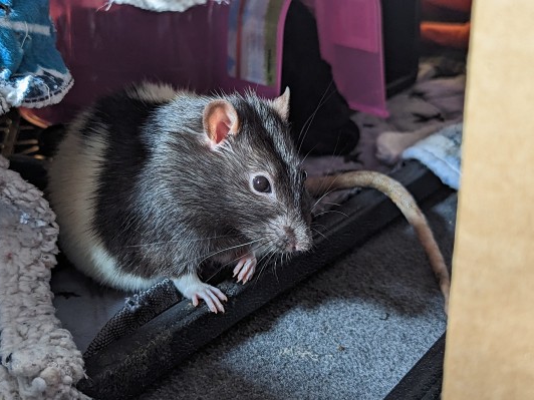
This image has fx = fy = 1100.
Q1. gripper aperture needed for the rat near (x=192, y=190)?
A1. approximately 7.7 centimeters

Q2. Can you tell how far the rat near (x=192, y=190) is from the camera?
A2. approximately 41.5 centimeters

